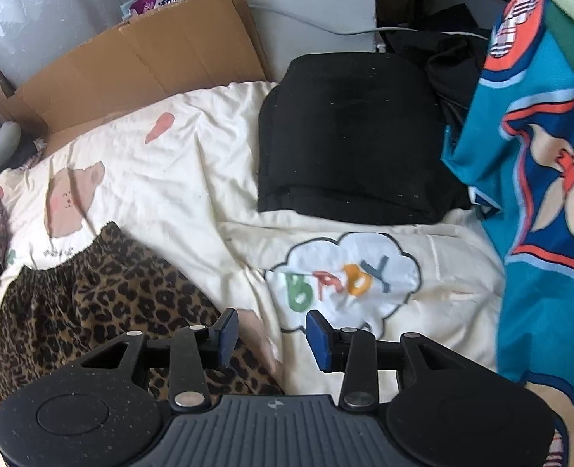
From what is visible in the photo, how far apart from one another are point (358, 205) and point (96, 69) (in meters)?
0.58

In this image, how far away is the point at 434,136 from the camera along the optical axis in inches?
11.85

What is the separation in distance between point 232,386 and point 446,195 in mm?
284

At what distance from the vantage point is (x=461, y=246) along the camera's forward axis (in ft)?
0.86

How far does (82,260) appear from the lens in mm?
308

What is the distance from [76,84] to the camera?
18.80 inches

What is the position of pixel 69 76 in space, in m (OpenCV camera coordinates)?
(-0.494, -0.373, 0.452)

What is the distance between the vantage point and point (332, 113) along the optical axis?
0.33 meters

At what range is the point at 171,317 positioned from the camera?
0.27m

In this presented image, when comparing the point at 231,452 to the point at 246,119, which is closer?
the point at 231,452

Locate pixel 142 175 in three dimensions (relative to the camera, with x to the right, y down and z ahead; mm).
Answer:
(-207, -86, 375)

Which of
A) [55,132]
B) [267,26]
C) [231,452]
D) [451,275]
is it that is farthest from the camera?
[55,132]

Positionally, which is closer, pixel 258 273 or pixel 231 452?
pixel 231 452

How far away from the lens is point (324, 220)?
0.30 metres

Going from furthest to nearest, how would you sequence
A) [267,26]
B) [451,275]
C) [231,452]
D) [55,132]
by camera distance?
[55,132] > [267,26] > [451,275] > [231,452]

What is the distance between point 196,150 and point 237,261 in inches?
6.95

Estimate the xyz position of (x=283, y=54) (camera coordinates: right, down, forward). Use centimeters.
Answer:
(-0.3, -28.5, 40.1)

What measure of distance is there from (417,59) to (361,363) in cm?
44.1

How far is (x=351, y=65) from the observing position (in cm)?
36.0

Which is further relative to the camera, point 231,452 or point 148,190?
point 148,190

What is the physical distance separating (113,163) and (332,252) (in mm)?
374

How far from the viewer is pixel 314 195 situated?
30.0 cm

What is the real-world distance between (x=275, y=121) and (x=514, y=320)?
339 mm
